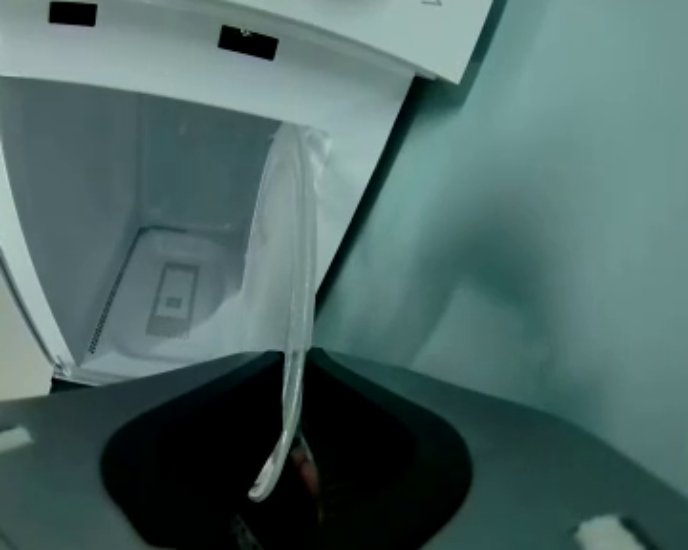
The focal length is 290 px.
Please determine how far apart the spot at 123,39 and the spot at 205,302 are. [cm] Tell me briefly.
Around 35 centimetres.
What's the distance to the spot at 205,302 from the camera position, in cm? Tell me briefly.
About 38 centimetres.
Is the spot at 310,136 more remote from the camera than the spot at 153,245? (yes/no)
No.
